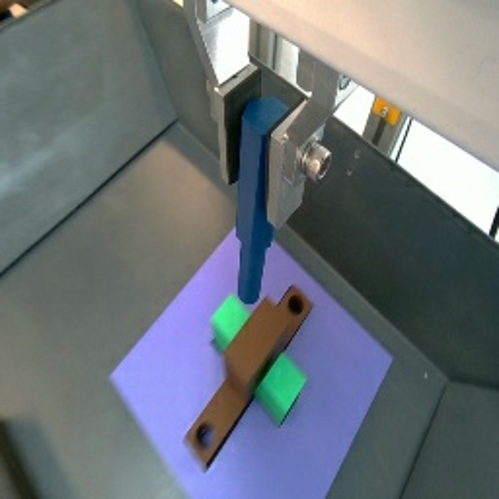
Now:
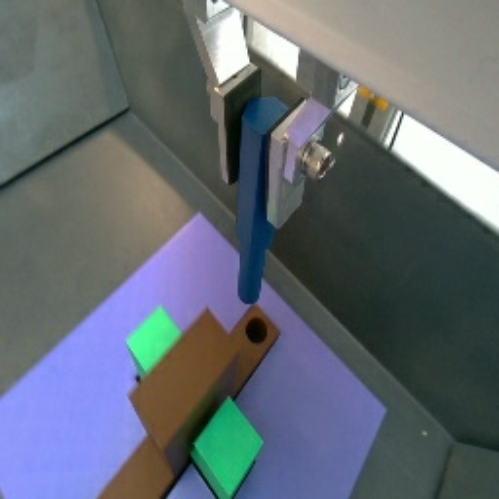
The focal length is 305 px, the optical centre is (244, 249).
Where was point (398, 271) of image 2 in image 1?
[404, 254]
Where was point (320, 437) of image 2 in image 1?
[344, 378]
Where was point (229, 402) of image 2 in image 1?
[282, 355]
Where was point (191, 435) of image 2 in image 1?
[258, 377]
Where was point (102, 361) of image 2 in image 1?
[187, 331]
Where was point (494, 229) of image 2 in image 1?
[474, 224]
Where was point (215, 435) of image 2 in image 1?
[275, 376]
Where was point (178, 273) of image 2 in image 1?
[234, 264]
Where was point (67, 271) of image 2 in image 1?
[145, 264]
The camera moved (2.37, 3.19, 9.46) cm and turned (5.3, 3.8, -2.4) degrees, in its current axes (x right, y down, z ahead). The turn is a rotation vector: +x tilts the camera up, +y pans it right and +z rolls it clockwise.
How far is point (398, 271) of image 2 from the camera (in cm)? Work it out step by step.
Same point in image 1: (404, 254)
Lens distortion: small
Corrected for the turn = (404, 254) rotated by (-5.3, -3.8, 2.4) degrees = (379, 288)
Shift in x = 379 - 398 = -19 px
Pixels from centre = 379 - 244 = 135 px
Depth = (focal length * move right - pixels from centre * move ahead) / shift = (305 * 2.37 - 135 * 9.46) / (-19) = (722.85 - 1277.1) / (-19) = -554.25 / (-19) = 29.2 cm
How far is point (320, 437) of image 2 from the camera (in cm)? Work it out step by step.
Same point in image 1: (344, 378)
Lens distortion: small, but non-square pixels can throw off triangulation
Depth by eye ≈ 24.1 cm
